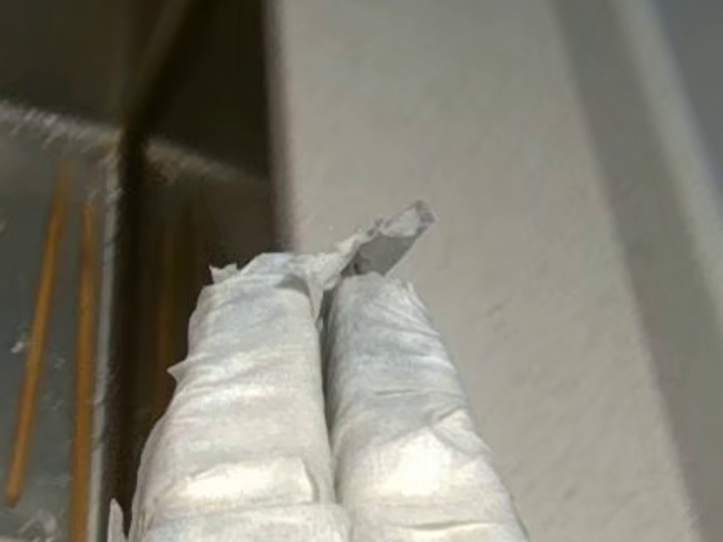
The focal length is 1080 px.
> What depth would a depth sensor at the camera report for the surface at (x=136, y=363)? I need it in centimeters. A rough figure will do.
About 59 centimetres.
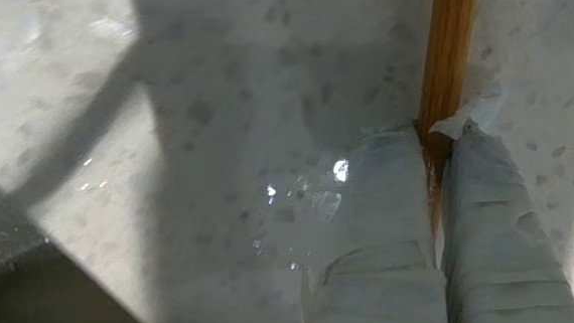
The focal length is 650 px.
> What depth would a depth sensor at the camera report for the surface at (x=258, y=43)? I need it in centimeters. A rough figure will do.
About 12 centimetres.
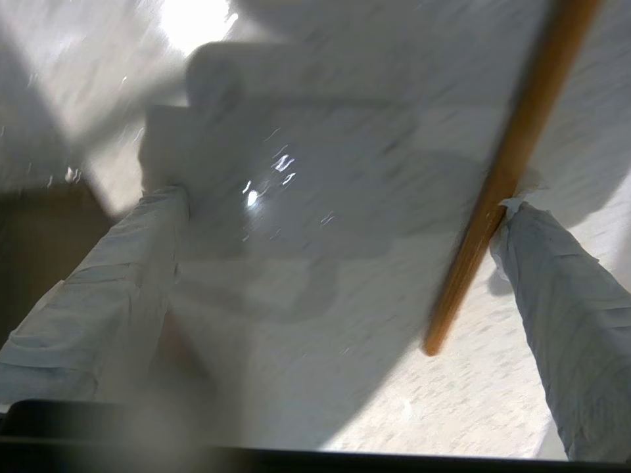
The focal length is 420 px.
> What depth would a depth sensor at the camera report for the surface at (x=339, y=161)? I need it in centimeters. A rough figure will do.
About 12 centimetres.
